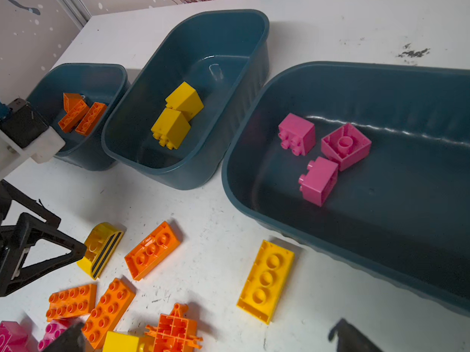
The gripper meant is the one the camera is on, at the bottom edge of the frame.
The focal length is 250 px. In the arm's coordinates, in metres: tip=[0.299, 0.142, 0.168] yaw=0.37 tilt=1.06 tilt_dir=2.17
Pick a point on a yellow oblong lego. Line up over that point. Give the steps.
Yellow oblong lego: at (263, 287)
Spot straight below the gripper: (276, 346)
Gap right in the picture ≈ -0.003 m
Gap up in the picture ≈ 0.044 m
Picture right, in the arm's axes = (cos(yaw), sin(yaw)) = (cos(0.37), sin(0.37)) = (0.932, 0.362)
Picture up, in the arm's axes = (-sin(yaw), cos(yaw)) = (-0.362, 0.932)
Move = gap right × picture right + gap up × picture up = -0.003 × (0.932, 0.362) + 0.044 × (-0.362, 0.932) = (-0.019, 0.040) m
New position = tip + move = (0.299, 0.142) + (-0.019, 0.040) = (0.280, 0.182) m
Length of the move = √((-0.019)² + 0.040²) = 0.044 m
Already lined up (within 0.02 m)? 0.044 ≥ 0.02, so no
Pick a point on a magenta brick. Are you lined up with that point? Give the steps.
Magenta brick: at (344, 146)
Spot straight below the gripper: (276, 346)
Gap right in the picture ≈ 0.094 m
Gap up in the picture ≈ 0.165 m
Picture right, in the arm's axes = (cos(yaw), sin(yaw)) = (cos(0.37), sin(0.37)) = (0.932, 0.362)
Picture up, in the arm's axes = (-sin(yaw), cos(yaw)) = (-0.362, 0.932)
Move = gap right × picture right + gap up × picture up = 0.094 × (0.932, 0.362) + 0.165 × (-0.362, 0.932) = (0.028, 0.188) m
New position = tip + move = (0.299, 0.142) + (0.028, 0.188) = (0.327, 0.330) m
Length of the move = √(0.028² + 0.188²) = 0.190 m
Lined up (within 0.02 m)? 0.190 ≥ 0.02, so no
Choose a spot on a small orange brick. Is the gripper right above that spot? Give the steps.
Small orange brick: at (103, 320)
Spot straight below the gripper: (276, 346)
Gap right in the picture ≈ -0.184 m
Gap up in the picture ≈ 0.025 m
Picture right, in the arm's axes = (cos(yaw), sin(yaw)) = (cos(0.37), sin(0.37)) = (0.932, 0.362)
Picture up, in the arm's axes = (-sin(yaw), cos(yaw)) = (-0.362, 0.932)
Move = gap right × picture right + gap up × picture up = -0.184 × (0.932, 0.362) + 0.025 × (-0.362, 0.932) = (-0.181, -0.043) m
New position = tip + move = (0.299, 0.142) + (-0.181, -0.043) = (0.118, 0.099) m
Length of the move = √((-0.181)² + (-0.043)²) = 0.186 m
Lined up (within 0.02 m)? 0.186 ≥ 0.02, so no
